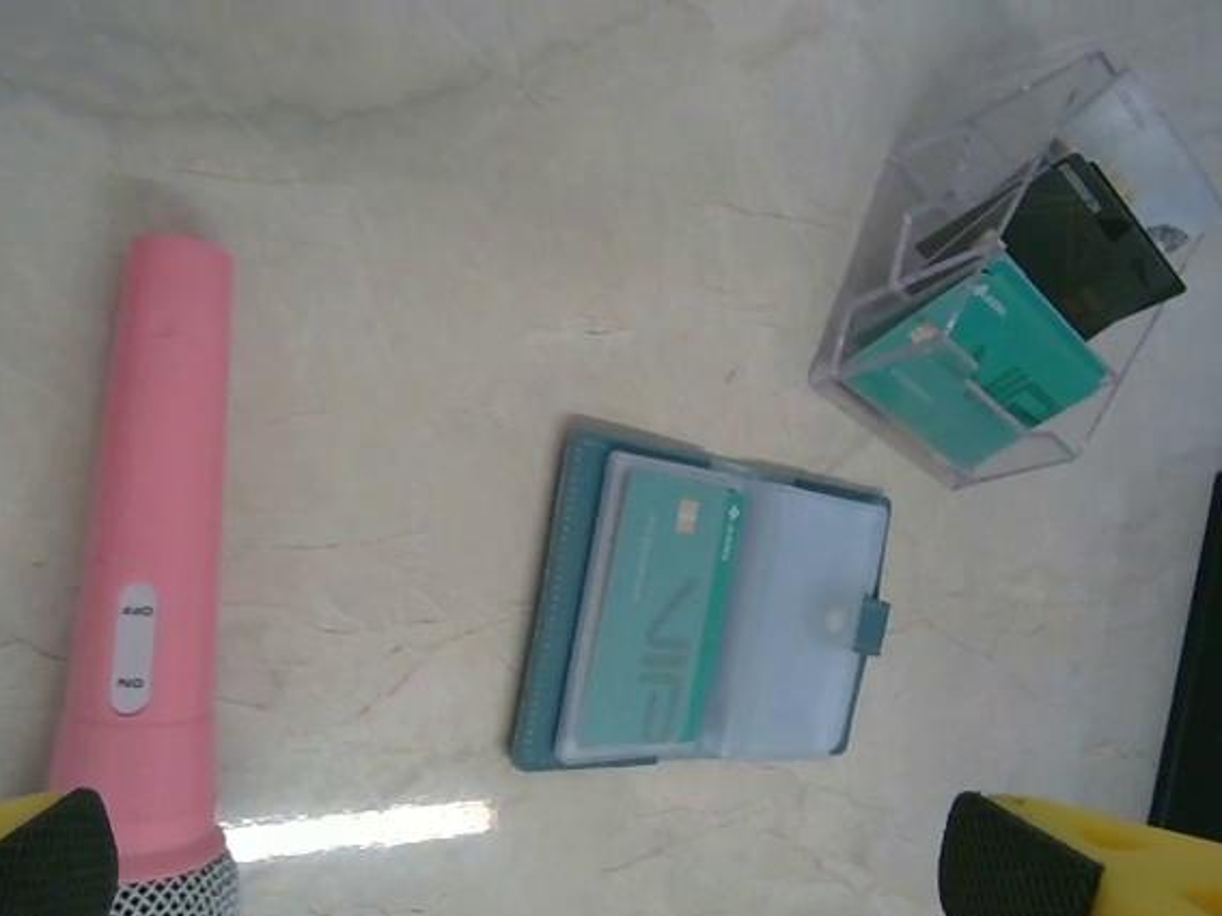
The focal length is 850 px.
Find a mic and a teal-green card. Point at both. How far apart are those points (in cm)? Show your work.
Mic: at (136, 727), depth ≈ 16.9 cm
Teal-green card: at (658, 626), depth ≈ 26.8 cm
Offset in the image plane ≈ 12.1 cm
Depth offset = 26.8 − 16.9 = 9.9 cm
Total distance = √(offset in the image plane² + depth offset²) = √(12.1² + 9.9²) = 15.6 cm
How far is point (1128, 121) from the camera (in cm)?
27.8
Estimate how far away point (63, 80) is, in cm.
17.7
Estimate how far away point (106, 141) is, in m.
0.182
